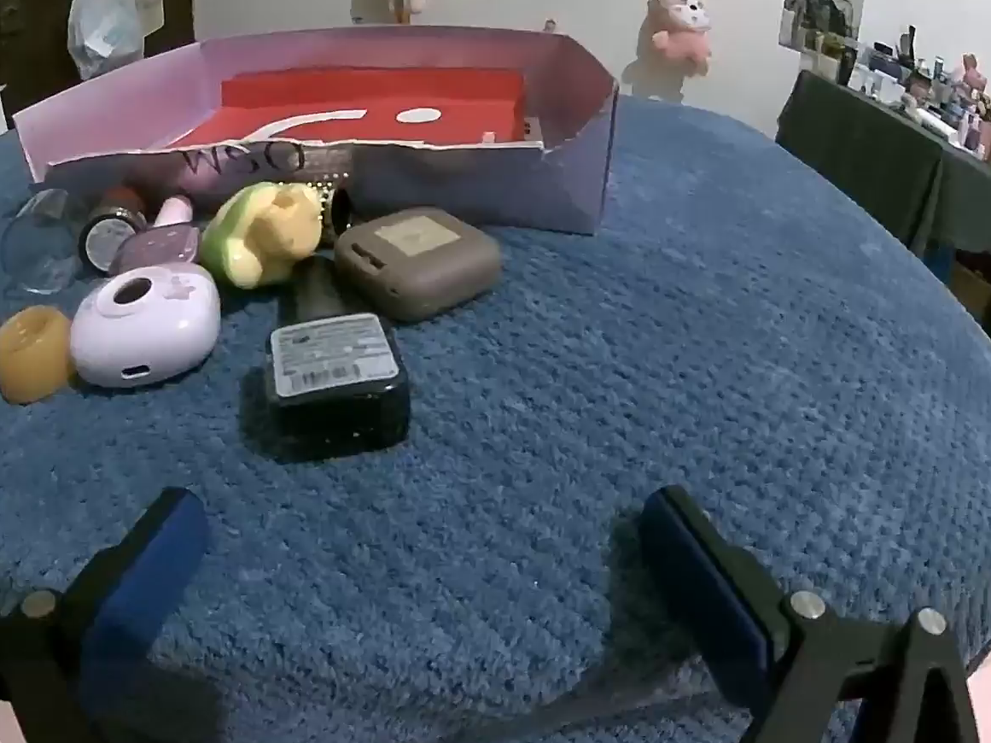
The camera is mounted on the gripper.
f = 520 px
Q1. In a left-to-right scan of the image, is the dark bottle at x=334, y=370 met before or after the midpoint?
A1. Before

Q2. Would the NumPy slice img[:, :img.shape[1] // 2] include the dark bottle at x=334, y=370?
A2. Yes

